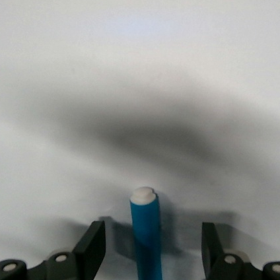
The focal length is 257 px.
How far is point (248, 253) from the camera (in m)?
0.166
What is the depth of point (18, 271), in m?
0.101
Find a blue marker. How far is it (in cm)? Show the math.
Pixel: (146, 247)
Edges: (134, 244), (160, 242)
Span in pixels = sqrt((160 - 134)^2 + (244 - 242)^2) = 26 px
Real span: about 1.6 cm
Distance from the camera = focal length * real span / span in pixels = 257 * 1.6 / 26 = 15.8 cm
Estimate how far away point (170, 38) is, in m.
0.144
